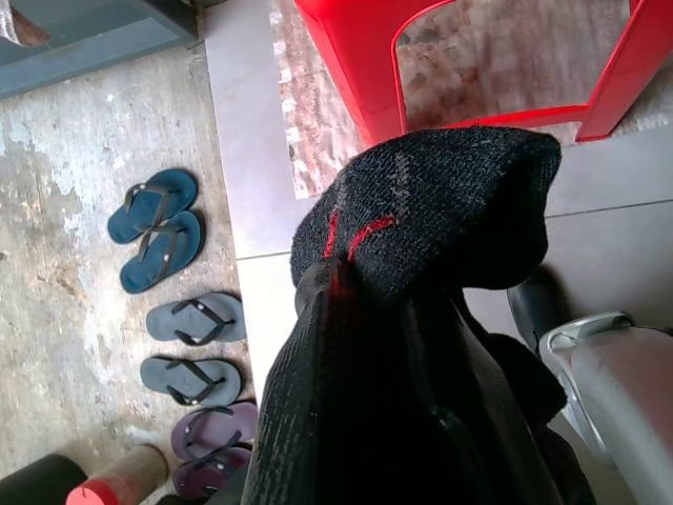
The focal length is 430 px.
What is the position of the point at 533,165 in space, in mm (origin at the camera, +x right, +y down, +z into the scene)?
(35, -16, 78)

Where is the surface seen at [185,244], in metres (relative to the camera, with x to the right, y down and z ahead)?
(-0.302, -0.018, 0.828)

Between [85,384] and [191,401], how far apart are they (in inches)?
12.42

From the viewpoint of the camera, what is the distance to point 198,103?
2.664 feet

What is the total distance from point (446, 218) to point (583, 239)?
0.621m

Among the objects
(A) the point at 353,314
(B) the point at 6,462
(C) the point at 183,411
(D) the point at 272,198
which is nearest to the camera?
(A) the point at 353,314

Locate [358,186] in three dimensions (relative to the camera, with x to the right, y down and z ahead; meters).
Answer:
(0.004, -0.014, 0.090)

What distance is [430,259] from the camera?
7.4 cm

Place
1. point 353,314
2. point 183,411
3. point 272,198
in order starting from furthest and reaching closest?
point 183,411 → point 272,198 → point 353,314

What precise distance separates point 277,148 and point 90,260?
0.508 meters

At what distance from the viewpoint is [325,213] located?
0.109 m

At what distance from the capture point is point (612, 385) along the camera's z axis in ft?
0.860

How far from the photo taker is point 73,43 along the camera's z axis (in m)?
0.766

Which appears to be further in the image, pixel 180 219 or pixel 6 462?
pixel 6 462

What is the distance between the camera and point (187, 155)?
0.827 metres

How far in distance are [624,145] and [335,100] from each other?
41.8cm

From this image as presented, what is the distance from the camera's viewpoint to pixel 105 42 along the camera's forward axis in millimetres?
753

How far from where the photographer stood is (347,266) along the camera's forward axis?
8.2 centimetres

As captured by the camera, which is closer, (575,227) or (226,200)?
(575,227)

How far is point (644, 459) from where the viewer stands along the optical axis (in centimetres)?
21.1

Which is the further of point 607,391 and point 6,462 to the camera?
point 6,462

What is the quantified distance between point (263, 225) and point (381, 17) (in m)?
0.493

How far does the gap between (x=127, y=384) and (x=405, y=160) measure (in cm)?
100.4
